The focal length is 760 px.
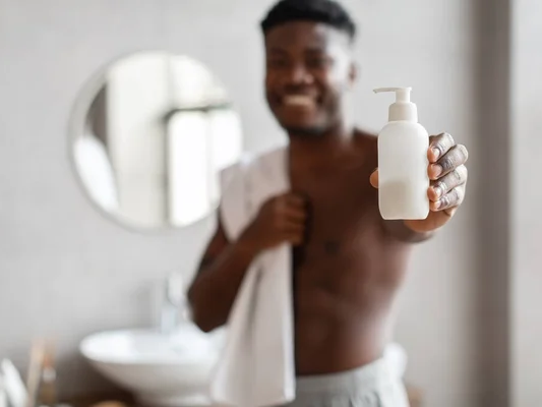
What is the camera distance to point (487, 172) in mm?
2196

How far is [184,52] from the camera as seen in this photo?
199 cm

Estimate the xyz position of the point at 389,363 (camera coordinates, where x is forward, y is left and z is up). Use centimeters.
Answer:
(114, -18, -24)

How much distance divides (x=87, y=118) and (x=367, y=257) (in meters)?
1.09

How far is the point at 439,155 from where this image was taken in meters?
0.69

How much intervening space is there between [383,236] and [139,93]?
1.10 m

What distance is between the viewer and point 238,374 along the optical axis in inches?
46.7

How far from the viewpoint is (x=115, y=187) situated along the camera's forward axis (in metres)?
1.95

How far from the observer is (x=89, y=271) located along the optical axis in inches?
75.6

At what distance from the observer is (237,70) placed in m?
2.04

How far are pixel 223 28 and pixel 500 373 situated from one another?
48.7 inches

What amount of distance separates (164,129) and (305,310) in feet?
3.22

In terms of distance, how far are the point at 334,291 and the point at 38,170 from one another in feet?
3.46

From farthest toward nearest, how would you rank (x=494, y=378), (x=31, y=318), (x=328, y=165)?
(x=494, y=378), (x=31, y=318), (x=328, y=165)

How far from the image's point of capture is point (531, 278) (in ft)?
6.77

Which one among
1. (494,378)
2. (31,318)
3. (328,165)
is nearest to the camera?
(328,165)

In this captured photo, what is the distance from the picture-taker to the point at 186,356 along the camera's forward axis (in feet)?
5.81

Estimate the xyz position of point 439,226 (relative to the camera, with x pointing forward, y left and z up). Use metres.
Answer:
(0.84, -0.19, -0.03)

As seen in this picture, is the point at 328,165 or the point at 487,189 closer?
the point at 328,165

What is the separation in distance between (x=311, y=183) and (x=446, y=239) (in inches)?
46.6

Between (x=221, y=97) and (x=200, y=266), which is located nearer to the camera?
(x=200, y=266)

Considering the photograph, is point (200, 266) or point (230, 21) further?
point (230, 21)

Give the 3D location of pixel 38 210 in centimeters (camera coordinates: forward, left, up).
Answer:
(187, 57, -2)
